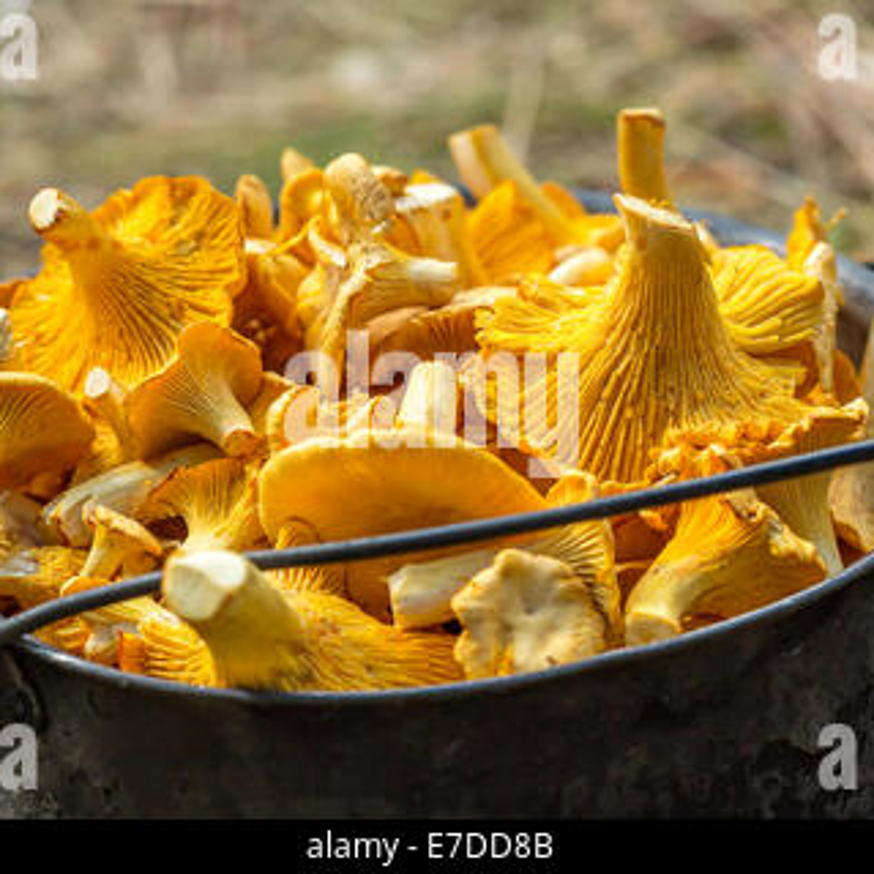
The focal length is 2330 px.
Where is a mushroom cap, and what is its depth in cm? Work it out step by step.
Position in the image: (632, 356)
Opposite edges: (482, 370), (782, 370)
Size in pixels = 782 - 482 = 300 px
Actual size: about 6.7 cm
Depth = focal length * actual size / size in pixels = 2330 * 6.7 / 300 = 52.0 cm
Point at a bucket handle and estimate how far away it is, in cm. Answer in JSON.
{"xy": [553, 517], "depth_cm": 46.6}
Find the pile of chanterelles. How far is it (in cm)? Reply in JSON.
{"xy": [400, 421], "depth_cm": 49.5}
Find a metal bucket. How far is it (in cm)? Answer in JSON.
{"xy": [503, 727], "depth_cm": 47.4}
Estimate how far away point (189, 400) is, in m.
0.533
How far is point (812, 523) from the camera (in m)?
0.520
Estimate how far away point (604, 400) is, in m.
0.522
